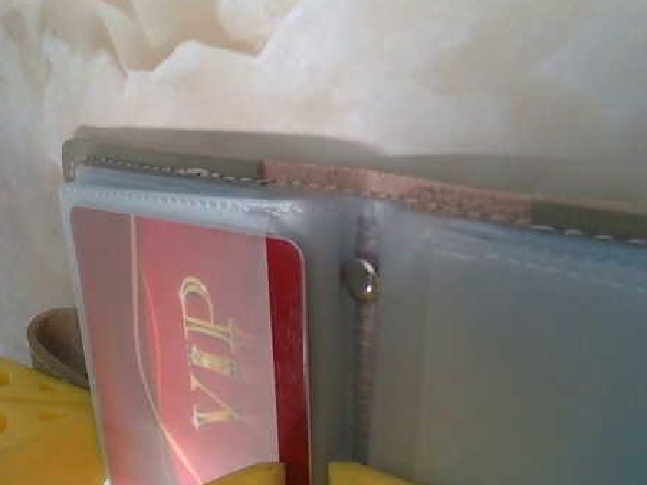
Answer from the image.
- Can you tell me whether the spot at (179,288) or the spot at (61,402) is closer to the camera?
= spot at (179,288)
- Find the depth of the spot at (391,58). Give it in centimeters. Number only.
= 7.7
- Roughly how far is the spot at (249,68) from the spot at (179,288) in the actual scene? Give it in centimeters. Number only.
= 3.8
- Work out how far the spot at (391,58) is from the spot at (61,402). Give it in centimeters. Number only.
= 10.0
- What is the Euclidean distance between the spot at (341,456) and the spot at (210,423)? Give it in centimeters. Number only.
= 2.4
- Tell me the distance between the camera and the spot at (249,68). Give it in centimeters. Number only.
= 9.2
- What's the camera's distance to the spot at (276,406)? Give it in centimeters. Number only.
= 8.7
